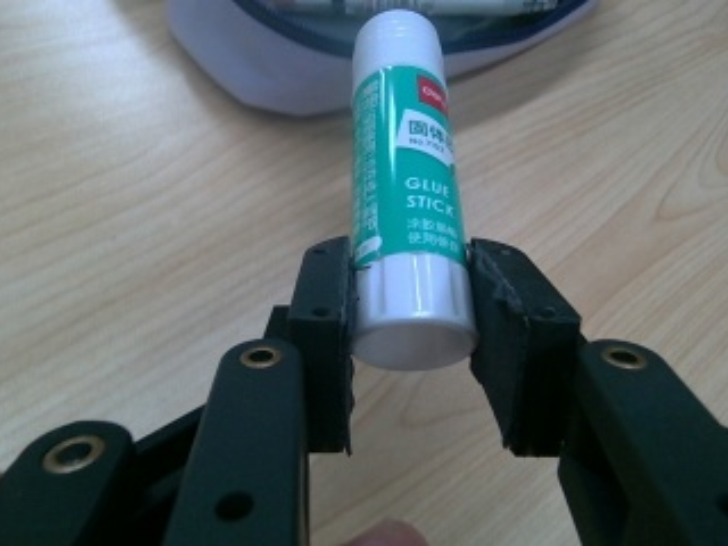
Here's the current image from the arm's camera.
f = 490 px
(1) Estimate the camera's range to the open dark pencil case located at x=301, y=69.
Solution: 16.2 centimeters
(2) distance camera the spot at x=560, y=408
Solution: 7.7 centimeters
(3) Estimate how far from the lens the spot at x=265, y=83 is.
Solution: 16.9 centimeters
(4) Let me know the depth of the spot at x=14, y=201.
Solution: 15.8 centimeters
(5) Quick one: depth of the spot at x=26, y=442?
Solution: 12.2 centimeters
